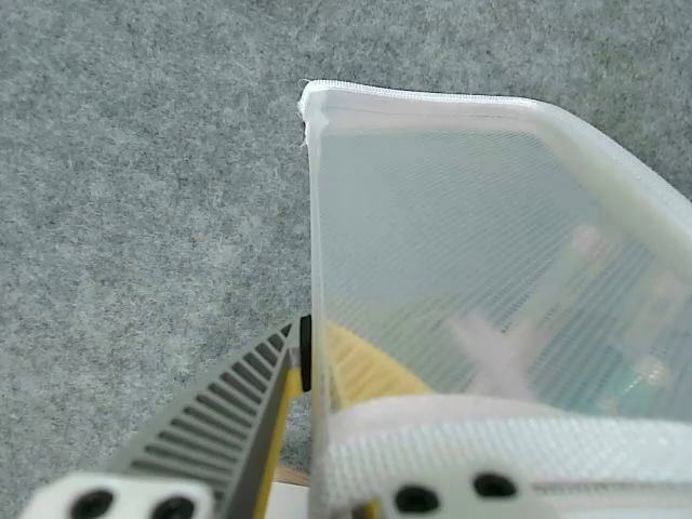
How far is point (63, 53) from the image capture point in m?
0.218

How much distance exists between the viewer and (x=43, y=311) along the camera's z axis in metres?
0.193

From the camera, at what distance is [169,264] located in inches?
8.82

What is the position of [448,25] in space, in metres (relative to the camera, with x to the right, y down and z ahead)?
(0.052, -0.104, 0.224)

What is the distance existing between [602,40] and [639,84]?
2.8 cm

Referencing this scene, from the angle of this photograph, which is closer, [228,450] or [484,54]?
[228,450]

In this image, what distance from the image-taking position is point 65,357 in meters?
0.195

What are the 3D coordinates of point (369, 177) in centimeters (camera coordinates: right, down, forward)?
(1.3, -2.9, 18.5)

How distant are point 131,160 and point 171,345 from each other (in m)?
0.089

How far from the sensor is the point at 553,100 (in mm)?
234

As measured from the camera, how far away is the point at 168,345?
20.2 cm

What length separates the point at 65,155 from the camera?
0.740 feet

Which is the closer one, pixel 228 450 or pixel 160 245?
pixel 228 450

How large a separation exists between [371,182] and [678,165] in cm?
16.9

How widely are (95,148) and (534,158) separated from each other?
7.52 inches

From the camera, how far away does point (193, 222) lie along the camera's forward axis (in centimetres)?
23.5
